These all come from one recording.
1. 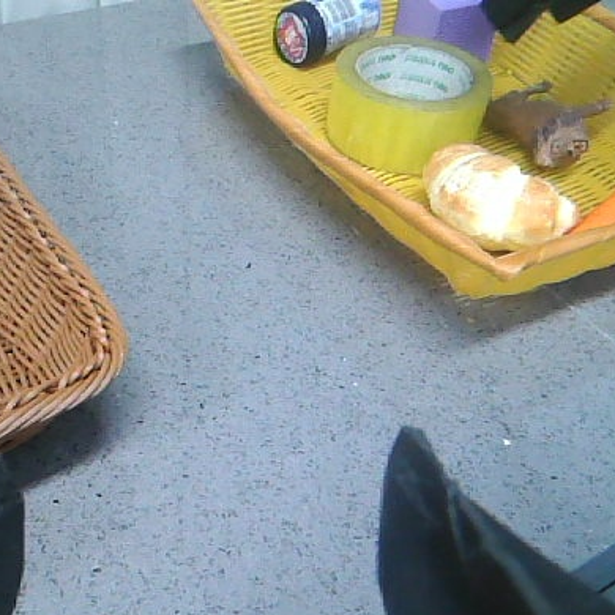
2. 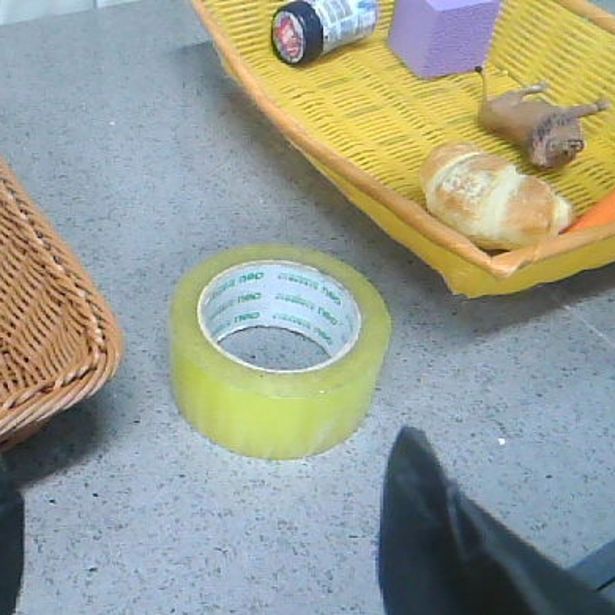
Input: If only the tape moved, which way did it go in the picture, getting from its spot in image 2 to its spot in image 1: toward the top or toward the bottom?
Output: Toward the top.
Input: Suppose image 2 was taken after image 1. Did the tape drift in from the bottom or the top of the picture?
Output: The top.
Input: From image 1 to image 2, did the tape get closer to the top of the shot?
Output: No.
